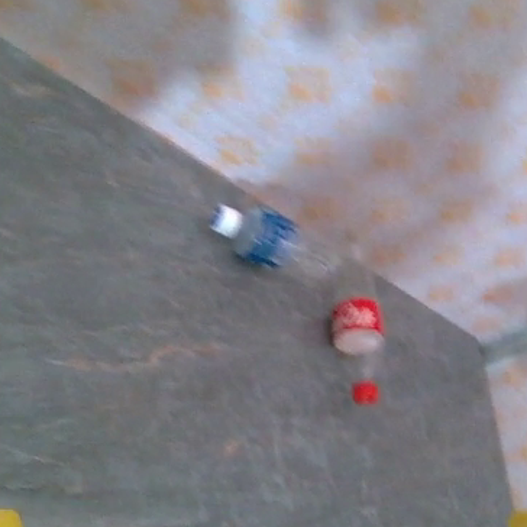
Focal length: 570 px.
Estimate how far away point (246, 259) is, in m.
0.659
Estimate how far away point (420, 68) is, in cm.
60.4
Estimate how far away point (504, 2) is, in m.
0.546
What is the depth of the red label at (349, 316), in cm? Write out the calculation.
Physical span ≈ 6.2 cm
Opposite edges: (331, 317), (381, 315)
Span in the image = √((381 − 331)² + (317 − 315)²) = 50 px
Depth = focal length × physical span ÷ span in the image = 570 × 6.2 ÷ 50 = 70.7 cm
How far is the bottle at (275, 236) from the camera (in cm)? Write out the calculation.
Physical span ≈ 6.1 cm
Opposite edges: (264, 265), (284, 215)
Span in the image = √((284 − 264)² + (265 − 215)²) = 54 px
Depth = focal length × physical span ÷ span in the image = 570 × 6.1 ÷ 54 = 64.4 cm
